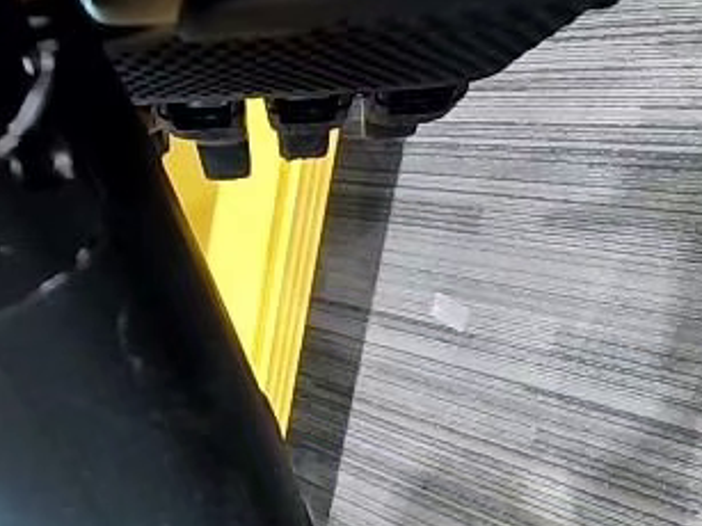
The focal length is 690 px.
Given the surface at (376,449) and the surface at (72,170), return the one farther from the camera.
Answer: the surface at (376,449)
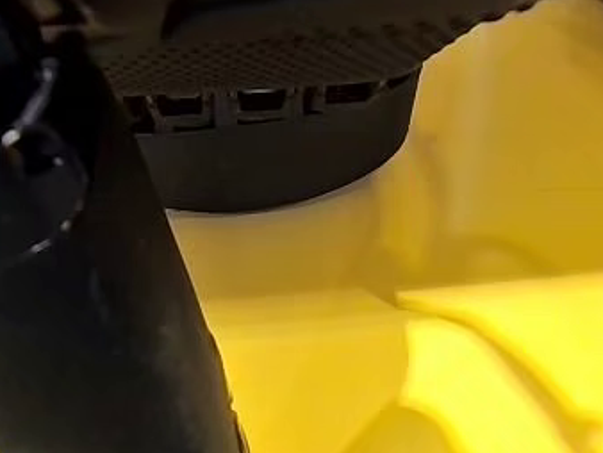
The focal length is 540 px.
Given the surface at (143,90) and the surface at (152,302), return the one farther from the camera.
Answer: the surface at (143,90)
